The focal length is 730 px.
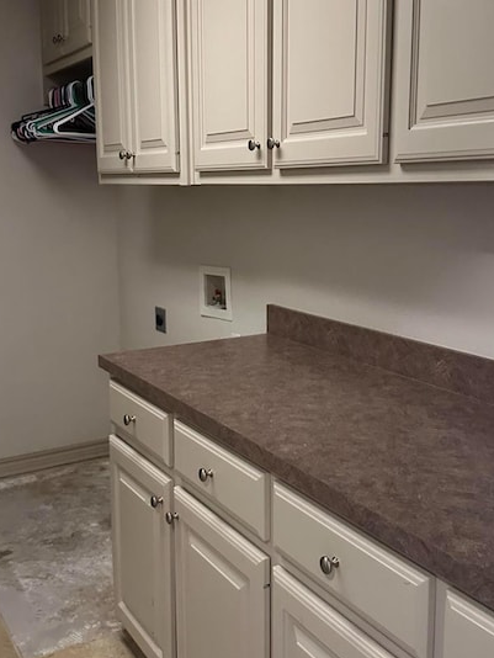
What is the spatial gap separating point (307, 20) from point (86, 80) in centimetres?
177

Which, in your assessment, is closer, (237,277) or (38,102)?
(237,277)

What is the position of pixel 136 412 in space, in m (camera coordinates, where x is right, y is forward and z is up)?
(-0.29, 1.98, -0.22)

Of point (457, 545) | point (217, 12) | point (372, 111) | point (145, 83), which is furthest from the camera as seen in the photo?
point (145, 83)

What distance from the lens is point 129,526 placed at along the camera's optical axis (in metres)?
2.09

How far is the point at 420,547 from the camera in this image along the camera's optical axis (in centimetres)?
105

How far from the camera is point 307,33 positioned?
1628mm

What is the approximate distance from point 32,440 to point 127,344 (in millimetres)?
653

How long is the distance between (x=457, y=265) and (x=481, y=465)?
1.92 ft

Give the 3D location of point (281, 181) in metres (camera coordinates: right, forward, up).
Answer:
(0.09, 1.82, 0.37)

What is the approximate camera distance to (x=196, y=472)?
1.70 metres

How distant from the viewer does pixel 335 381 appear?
73.2 inches

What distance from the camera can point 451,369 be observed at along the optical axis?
1745 mm

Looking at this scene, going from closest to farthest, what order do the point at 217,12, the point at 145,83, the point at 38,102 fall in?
the point at 217,12, the point at 145,83, the point at 38,102

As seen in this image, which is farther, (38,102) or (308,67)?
(38,102)

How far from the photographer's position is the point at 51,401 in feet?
12.0

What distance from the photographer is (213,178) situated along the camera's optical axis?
2.09 m

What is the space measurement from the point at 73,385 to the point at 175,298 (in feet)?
3.00

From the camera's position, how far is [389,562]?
113 centimetres

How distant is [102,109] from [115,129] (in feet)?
0.46

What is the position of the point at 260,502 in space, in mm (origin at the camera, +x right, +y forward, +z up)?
(27, 1454, -338)

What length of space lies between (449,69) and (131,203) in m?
2.34
